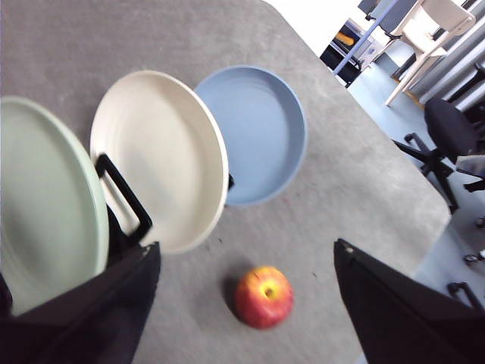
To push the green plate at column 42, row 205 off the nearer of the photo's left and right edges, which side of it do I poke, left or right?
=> right
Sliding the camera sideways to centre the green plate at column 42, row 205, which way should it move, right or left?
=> left
